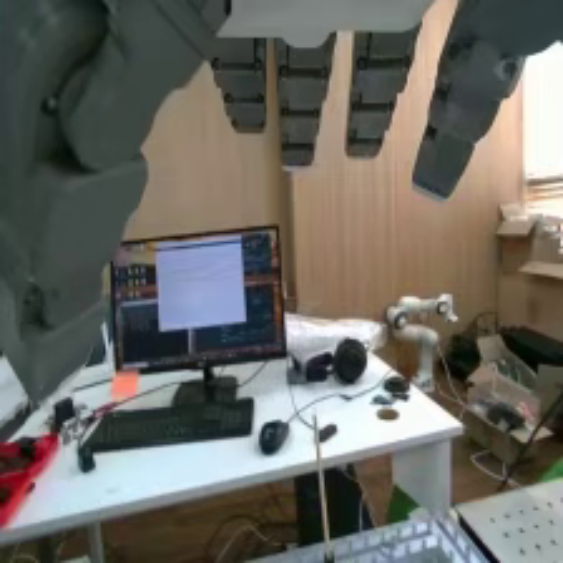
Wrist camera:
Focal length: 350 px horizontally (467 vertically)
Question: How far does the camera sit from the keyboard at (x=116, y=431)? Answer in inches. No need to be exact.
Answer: around 37 in

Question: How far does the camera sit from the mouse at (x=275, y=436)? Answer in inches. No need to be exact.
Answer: around 32 in

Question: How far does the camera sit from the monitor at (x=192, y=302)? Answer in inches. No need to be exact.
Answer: around 43 in

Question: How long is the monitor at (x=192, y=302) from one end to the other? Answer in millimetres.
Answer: around 537 mm

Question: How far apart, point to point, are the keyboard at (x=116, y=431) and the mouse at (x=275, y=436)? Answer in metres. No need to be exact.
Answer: around 0.45 m

